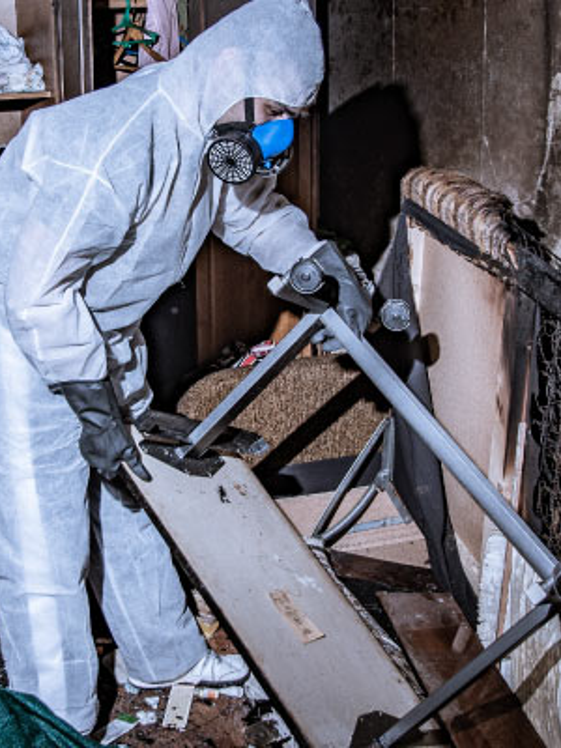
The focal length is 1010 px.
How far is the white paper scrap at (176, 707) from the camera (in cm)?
257.0
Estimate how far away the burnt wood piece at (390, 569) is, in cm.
294.7
